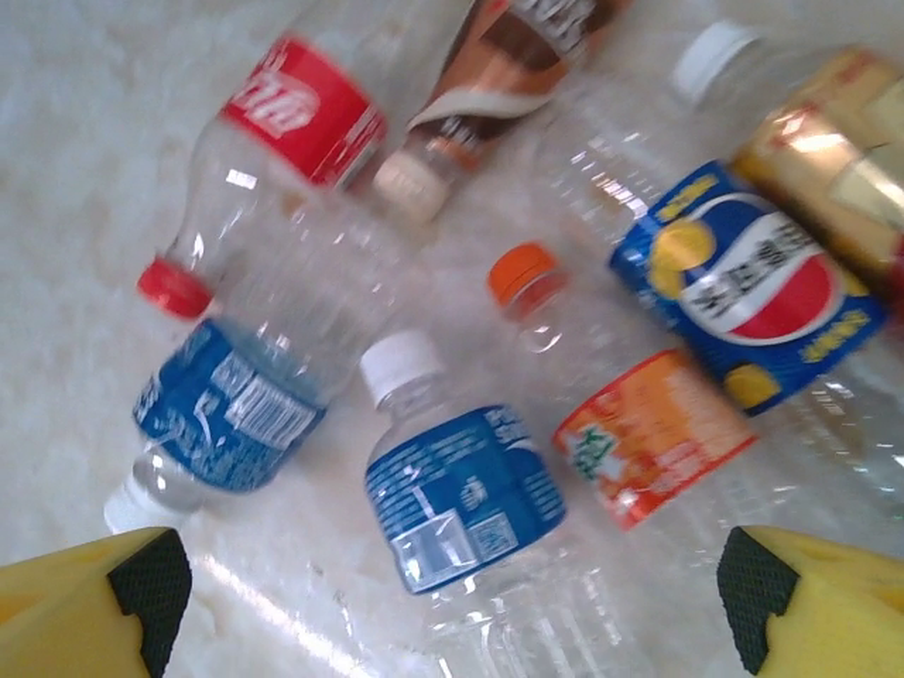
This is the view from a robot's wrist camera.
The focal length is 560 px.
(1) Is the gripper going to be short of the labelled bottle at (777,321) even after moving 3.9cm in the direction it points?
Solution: Yes
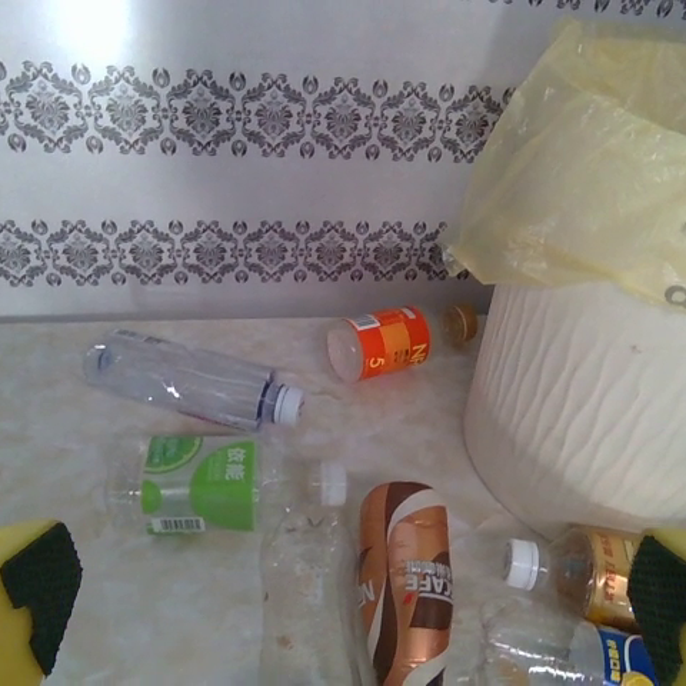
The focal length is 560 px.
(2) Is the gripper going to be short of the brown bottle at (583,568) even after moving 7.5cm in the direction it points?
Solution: Yes
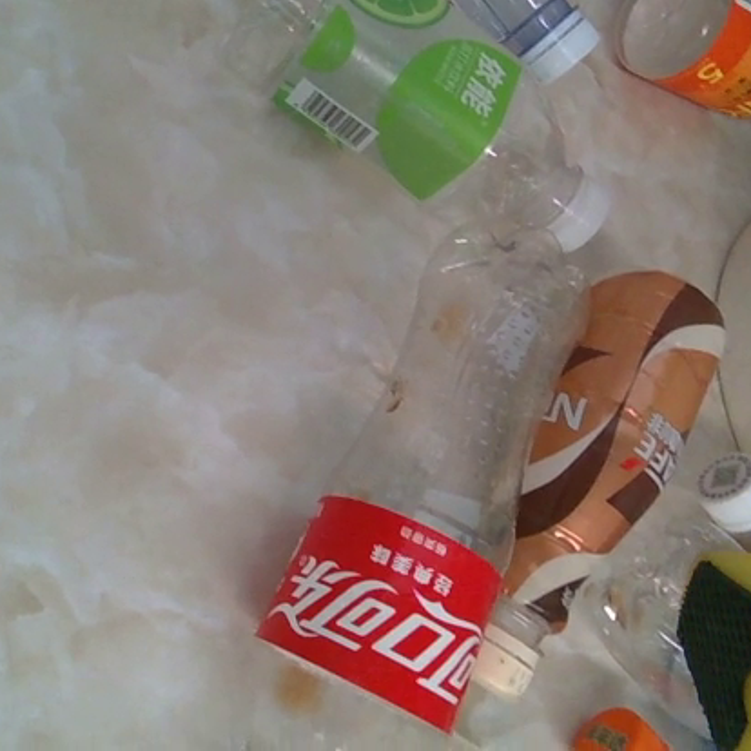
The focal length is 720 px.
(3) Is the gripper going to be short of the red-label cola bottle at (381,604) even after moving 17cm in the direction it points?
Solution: No
